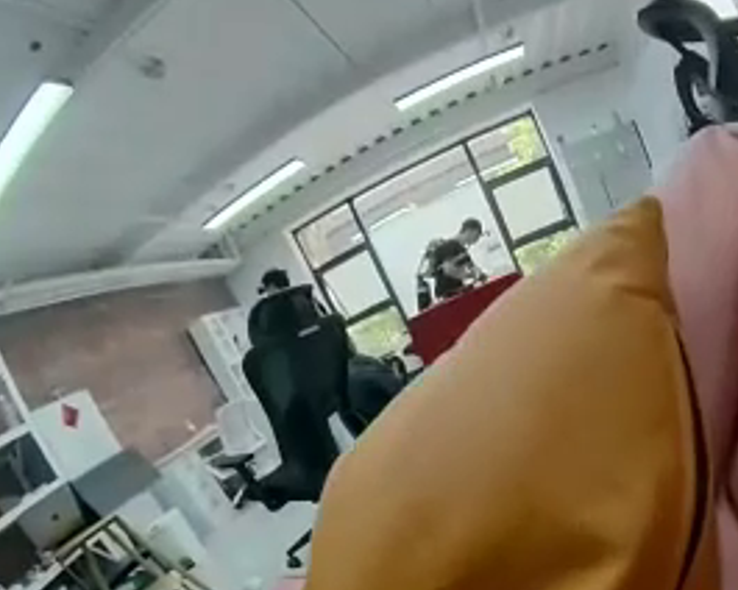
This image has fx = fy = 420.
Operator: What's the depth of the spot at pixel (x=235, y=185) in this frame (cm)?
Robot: 458.7 centimeters
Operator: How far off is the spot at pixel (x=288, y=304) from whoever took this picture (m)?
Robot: 1.603 meters
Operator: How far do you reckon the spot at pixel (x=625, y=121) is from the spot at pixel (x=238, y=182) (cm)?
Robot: 426.0 centimeters
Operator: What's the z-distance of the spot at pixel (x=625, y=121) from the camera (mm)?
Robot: 4511 millimeters
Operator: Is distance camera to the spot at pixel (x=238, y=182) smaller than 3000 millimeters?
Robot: Nope
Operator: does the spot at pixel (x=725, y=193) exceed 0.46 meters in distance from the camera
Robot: Nope
